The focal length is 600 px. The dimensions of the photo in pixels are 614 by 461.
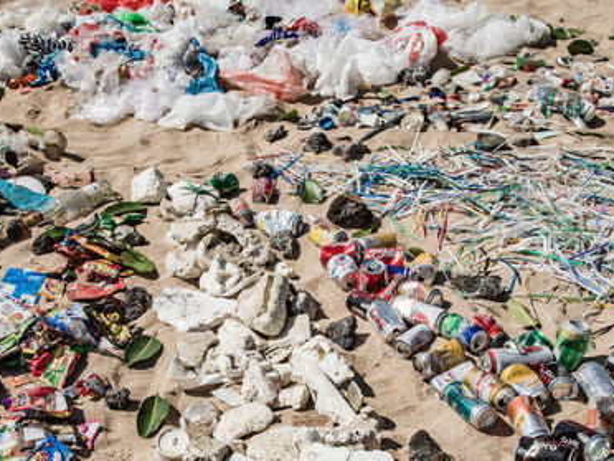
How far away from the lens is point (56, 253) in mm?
3532

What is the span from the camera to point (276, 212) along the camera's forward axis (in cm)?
363

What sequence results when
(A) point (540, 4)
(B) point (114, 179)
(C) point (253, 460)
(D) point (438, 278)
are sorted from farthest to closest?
(A) point (540, 4) > (B) point (114, 179) > (D) point (438, 278) > (C) point (253, 460)

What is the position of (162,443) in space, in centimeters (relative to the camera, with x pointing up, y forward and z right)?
(-86, 239, -59)

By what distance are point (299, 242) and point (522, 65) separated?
126 inches

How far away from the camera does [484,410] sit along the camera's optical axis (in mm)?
2446

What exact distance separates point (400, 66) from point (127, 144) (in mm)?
2520

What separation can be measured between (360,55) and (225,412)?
370cm

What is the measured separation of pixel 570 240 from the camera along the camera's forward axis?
11.2 ft

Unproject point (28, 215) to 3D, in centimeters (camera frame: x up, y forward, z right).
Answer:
(10, 384, -184)

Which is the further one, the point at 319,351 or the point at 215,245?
the point at 215,245

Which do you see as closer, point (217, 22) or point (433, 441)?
point (433, 441)

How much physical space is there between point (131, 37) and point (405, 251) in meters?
3.96

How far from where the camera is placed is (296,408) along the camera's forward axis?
2.58 m

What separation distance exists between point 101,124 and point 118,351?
281cm

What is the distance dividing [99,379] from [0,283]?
0.98m

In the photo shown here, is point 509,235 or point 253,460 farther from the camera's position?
point 509,235

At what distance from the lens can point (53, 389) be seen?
264 cm

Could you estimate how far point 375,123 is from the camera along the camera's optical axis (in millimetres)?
4770

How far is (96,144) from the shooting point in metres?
4.83

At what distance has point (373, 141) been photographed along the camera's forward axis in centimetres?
462

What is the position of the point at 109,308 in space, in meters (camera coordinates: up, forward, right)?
(-0.41, 3.12, -1.05)

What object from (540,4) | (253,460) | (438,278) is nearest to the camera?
(253,460)
